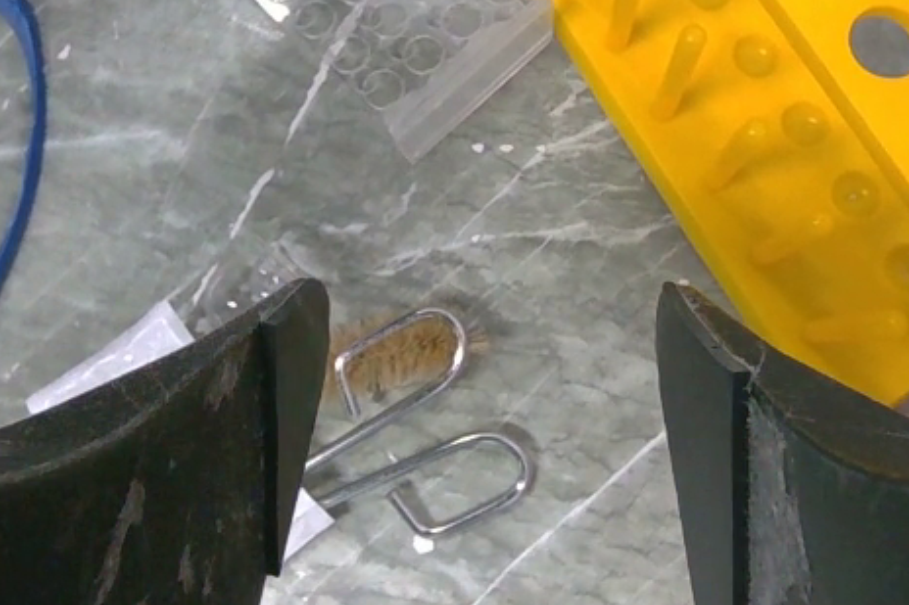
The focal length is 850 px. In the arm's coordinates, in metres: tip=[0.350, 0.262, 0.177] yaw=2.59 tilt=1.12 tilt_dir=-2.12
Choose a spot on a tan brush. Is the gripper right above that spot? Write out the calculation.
Tan brush: at (400, 361)
Spot straight below the gripper: (518, 364)
Offset right in the image ≈ -0.043 m
Offset up in the image ≈ 0.001 m
Image right, in the arm's axes = (cos(yaw), sin(yaw)) = (cos(2.59), sin(2.59)) = (-0.852, 0.524)
Image up, in the arm's axes = (-sin(yaw), cos(yaw)) = (-0.524, -0.852)
Move = offset right × image right + offset up × image up = -0.043 × (-0.852, 0.524) + 0.001 × (-0.524, -0.852) = (0.036, -0.023) m
Target = tip + move = (0.350, 0.262) + (0.036, -0.023) = (0.386, 0.239) m
Distance to move = √(0.036² + (-0.023)²) = 0.043 m
Lined up (within 0.02 m)? 0.043 ≥ 0.02, so no
